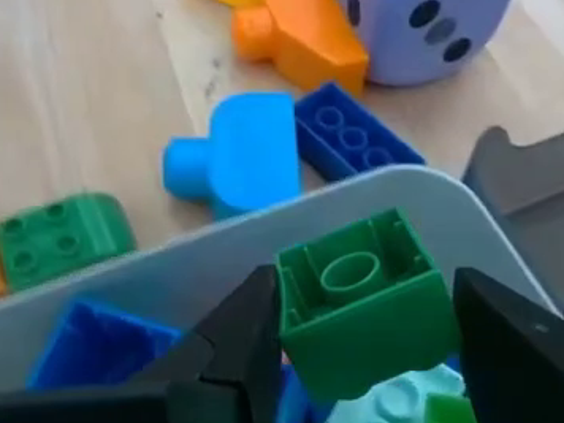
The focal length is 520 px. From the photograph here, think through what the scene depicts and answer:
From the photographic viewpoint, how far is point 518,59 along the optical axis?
30.2 cm

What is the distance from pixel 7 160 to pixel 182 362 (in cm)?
21.3

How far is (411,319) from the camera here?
0.10m

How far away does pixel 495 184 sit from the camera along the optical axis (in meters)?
0.21

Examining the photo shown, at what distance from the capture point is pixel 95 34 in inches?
11.29

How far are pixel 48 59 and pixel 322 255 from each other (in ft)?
0.75

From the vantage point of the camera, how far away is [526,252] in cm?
23.4

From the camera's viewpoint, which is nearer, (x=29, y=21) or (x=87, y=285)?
(x=87, y=285)

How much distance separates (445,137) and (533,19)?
0.13 m

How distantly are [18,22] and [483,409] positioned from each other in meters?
0.30

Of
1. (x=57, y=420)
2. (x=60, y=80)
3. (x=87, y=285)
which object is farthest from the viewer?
(x=60, y=80)

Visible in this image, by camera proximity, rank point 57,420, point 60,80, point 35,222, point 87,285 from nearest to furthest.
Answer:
point 57,420 < point 87,285 < point 35,222 < point 60,80

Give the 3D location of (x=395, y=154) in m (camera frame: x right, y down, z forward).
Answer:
(0.053, -0.027, 0.237)

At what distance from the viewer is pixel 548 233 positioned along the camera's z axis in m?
0.24

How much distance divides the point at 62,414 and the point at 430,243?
146mm

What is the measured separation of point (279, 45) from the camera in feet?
0.88

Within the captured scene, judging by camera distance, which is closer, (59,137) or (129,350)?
(129,350)

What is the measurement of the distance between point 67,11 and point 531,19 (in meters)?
0.28

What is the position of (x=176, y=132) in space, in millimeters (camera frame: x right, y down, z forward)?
(-52, -39, 257)

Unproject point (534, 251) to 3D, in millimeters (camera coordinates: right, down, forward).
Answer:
(120, 19, 235)

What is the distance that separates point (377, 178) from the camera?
0.16 m

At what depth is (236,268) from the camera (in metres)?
0.15
